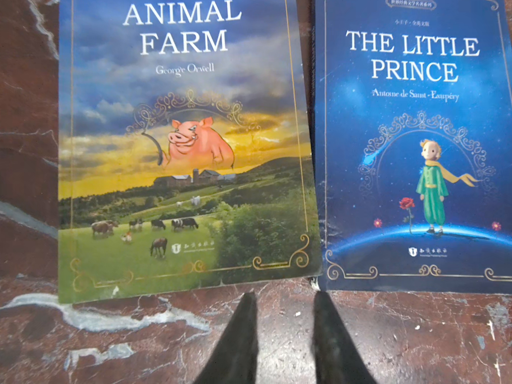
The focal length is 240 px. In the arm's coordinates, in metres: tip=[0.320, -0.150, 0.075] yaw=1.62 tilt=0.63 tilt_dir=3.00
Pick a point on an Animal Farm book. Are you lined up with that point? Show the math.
Animal Farm book: pixel (188, 195)
Spot straight below the gripper: (275, 273)
Offset right in the image ≈ -0.051 m
Offset up in the image ≈ 0.043 m
Image right, in the arm's axes = (cos(yaw), sin(yaw)) = (cos(1.62), sin(1.62)) = (-0.049, 0.999)
Image up, in the arm's axes = (-sin(yaw), cos(yaw)) = (-0.999, -0.049)
Move = offset right × image right + offset up × image up = -0.051 × (-0.049, 0.999) + 0.043 × (-0.999, -0.049) = (-0.040, -0.053) m
New position = tip + move = (0.320, -0.150) + (-0.040, -0.053) = (0.280, -0.203) m
Distance to move = √((-0.040)² + (-0.053)²) = 0.066 m
Lined up (within 0.02 m)? 0.066 ≥ 0.02, so no
